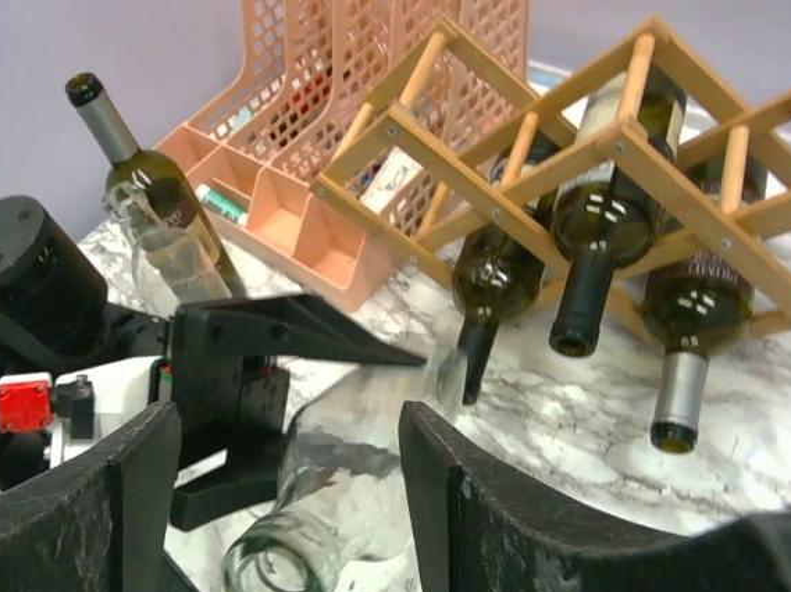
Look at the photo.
Operator: left or right for the wine bottle at (606, 214)
Robot: Right
Operator: How far to the side of the end effector does the dark bottle at (495, 270) lie?
Robot: Right: 15.6 cm
Operator: Tool tip moves 60 cm along its heading. Still short of the dark bottle at (495, 270) afterwards? Yes or no?
Robot: No
Operator: How far does the TCP still need to travel forward to reach the level of the wine bottle at (606, 214)?
Robot: Approx. 25.2 cm
Operator: tcp to the wooden wine rack at (724, 225) along the approach axis, how far
Robot: Approx. 22.2 cm
Operator: So is the wooden wine rack at (724, 225) left of the fingers, or right of them?
Robot: Right
